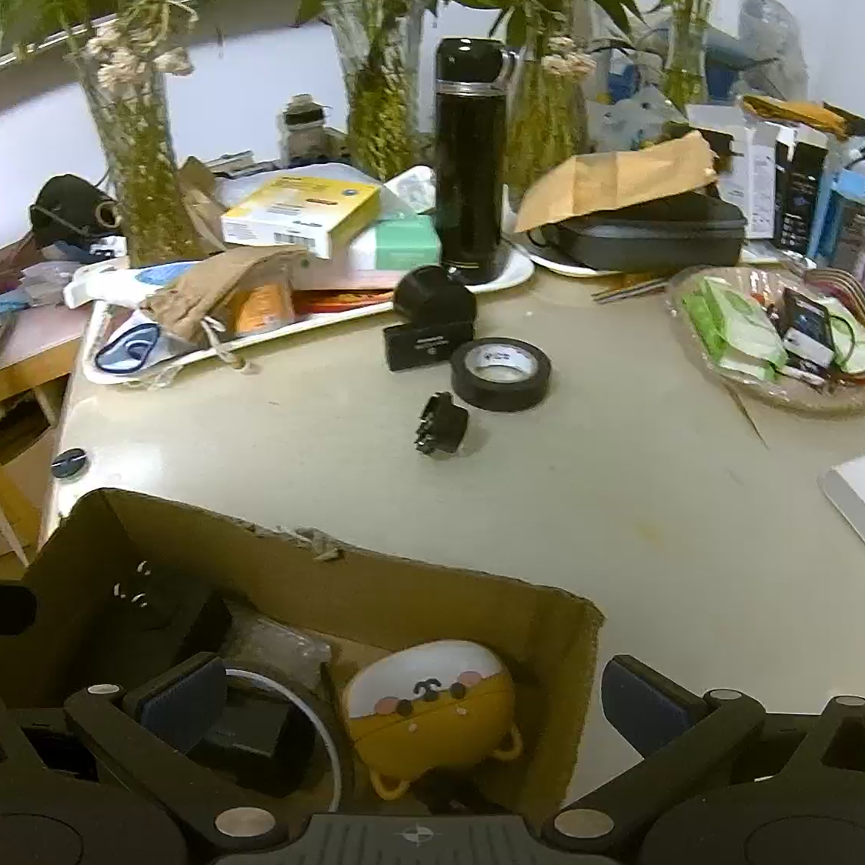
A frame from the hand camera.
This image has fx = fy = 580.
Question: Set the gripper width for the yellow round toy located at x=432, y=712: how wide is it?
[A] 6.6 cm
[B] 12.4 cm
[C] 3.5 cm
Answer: [A]

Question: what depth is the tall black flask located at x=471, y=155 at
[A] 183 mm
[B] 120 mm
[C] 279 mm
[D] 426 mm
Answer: [D]

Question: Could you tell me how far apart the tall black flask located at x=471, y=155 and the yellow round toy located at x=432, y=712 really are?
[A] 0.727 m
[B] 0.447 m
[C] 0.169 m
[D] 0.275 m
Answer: [B]

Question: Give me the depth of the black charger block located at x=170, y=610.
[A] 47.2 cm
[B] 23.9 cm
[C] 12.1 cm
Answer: [B]

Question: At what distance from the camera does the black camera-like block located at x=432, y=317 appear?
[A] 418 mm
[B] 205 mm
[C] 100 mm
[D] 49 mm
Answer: [A]

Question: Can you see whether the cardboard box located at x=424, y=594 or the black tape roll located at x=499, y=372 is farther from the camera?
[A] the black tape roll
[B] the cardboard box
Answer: [A]

